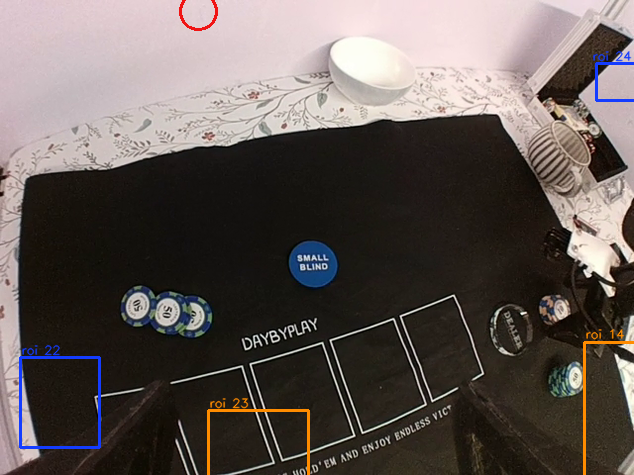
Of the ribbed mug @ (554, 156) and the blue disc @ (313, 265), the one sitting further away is the ribbed mug.
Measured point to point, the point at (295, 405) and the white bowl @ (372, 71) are 43.5 cm apart.
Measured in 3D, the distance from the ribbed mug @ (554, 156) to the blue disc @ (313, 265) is 38.3 cm.
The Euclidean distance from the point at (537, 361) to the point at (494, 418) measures 35.2 cm.
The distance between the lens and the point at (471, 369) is 30.9 cm.
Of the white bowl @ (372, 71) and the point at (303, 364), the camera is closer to the point at (303, 364).
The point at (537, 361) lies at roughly 32.2 cm from the camera.
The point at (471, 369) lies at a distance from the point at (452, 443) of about 8.0 cm.
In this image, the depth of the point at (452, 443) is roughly 27.2 cm.
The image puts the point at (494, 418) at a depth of 6.8 cm.
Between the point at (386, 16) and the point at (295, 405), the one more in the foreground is the point at (295, 405).
